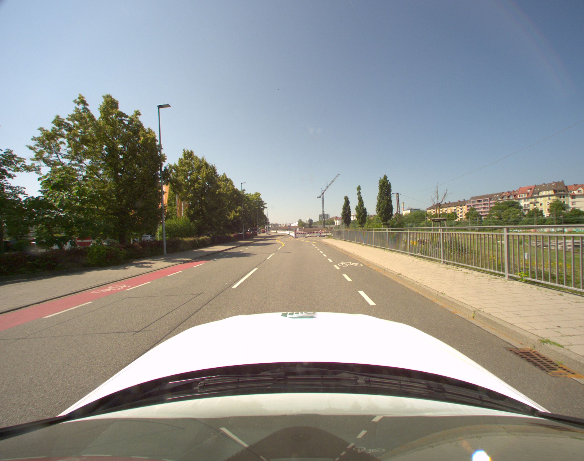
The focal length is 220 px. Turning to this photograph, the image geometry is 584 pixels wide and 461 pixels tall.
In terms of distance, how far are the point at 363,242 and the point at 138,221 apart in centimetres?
1631

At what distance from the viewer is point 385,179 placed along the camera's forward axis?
17700 millimetres

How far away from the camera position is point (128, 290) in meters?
6.38

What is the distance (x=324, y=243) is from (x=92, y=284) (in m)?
18.5

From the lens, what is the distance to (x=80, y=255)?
10.1m

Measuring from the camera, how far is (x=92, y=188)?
13.0 m

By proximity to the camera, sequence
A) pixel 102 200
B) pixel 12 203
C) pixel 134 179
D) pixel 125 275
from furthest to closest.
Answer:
pixel 134 179 > pixel 102 200 > pixel 12 203 > pixel 125 275

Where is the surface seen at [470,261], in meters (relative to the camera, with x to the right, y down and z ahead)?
(5.35, 0.98, 6.70)

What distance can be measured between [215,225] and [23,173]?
1625cm

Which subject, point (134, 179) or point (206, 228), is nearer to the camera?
point (134, 179)

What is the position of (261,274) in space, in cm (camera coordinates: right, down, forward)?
(-121, 156, 758)

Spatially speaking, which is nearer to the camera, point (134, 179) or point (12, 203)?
point (12, 203)

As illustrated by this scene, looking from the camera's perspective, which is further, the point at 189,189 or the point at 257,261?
the point at 189,189

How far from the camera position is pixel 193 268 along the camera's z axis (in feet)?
32.7

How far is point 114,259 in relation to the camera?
11113mm

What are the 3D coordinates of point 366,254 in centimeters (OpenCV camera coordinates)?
(368, 133, 1143)

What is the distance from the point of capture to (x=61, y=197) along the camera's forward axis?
32.4ft

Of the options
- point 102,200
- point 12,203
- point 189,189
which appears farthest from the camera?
point 189,189

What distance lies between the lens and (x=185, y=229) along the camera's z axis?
70.6 ft

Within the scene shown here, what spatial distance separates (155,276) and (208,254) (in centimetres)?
729

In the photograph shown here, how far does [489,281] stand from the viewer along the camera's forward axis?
17.4 feet

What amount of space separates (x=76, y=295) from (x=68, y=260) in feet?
18.6

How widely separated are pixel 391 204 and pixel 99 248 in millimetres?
19186
